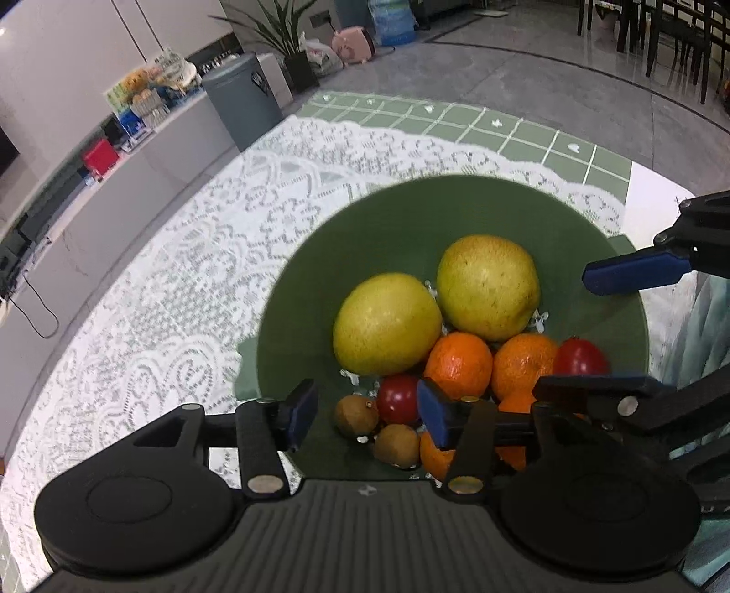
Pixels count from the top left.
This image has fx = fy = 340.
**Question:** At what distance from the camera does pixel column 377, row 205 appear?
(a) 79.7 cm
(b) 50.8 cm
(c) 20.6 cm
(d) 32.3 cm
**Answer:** (c) 20.6 cm

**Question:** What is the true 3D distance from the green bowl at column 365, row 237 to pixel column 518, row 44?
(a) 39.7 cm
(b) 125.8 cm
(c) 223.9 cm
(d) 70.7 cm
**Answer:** (c) 223.9 cm

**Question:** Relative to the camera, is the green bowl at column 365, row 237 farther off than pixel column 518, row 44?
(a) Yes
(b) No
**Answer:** (b) No

